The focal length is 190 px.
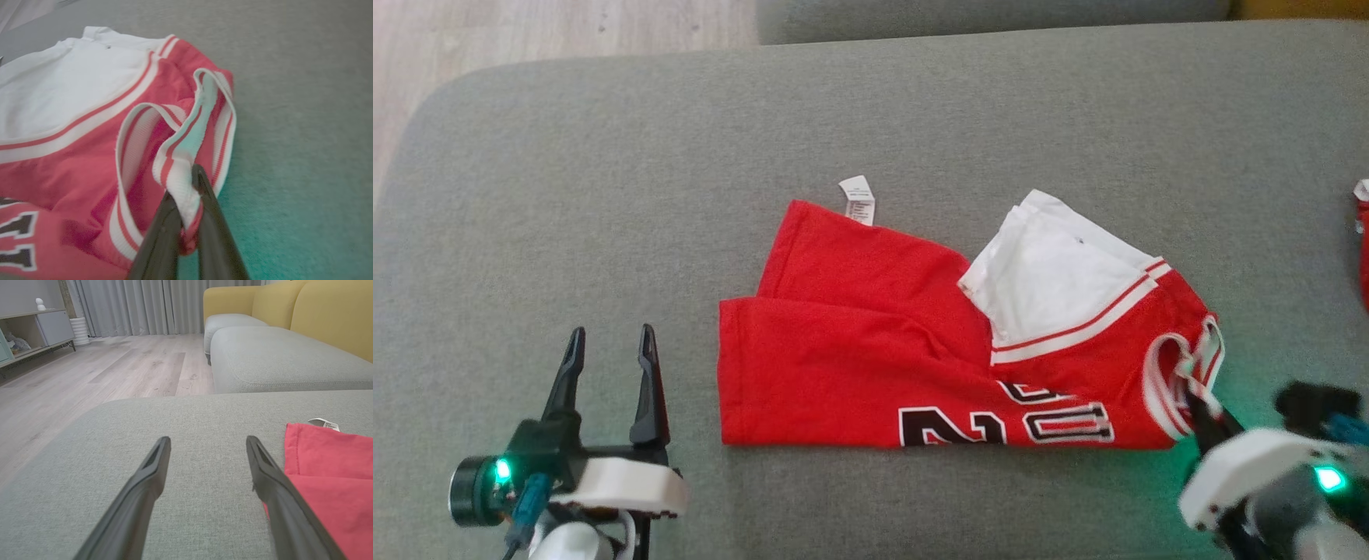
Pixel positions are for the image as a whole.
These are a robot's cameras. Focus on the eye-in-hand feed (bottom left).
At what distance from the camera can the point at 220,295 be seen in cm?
252.0

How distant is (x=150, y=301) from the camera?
10.635 feet

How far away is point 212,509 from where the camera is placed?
0.588 ft

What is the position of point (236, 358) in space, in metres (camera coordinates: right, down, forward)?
(0.193, -0.240, 0.734)

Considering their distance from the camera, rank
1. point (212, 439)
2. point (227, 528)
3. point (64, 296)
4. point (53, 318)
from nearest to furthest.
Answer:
point (227, 528) < point (212, 439) < point (53, 318) < point (64, 296)

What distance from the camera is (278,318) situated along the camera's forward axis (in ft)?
5.15

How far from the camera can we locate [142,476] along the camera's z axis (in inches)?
3.10

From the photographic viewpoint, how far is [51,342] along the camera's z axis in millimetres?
2213

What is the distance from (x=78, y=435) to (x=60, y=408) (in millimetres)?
1112

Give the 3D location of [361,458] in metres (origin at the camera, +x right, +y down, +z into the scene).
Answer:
(0.206, 0.045, 0.197)

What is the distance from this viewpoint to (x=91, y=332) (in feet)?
11.52

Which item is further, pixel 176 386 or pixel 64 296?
pixel 64 296

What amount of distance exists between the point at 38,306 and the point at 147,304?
1.54m

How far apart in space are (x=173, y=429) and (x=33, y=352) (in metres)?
2.34

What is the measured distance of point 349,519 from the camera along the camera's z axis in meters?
0.14

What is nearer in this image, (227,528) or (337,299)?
(227,528)

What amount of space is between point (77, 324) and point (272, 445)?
3.24m

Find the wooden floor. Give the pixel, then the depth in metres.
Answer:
(75, 376), 1.767 metres
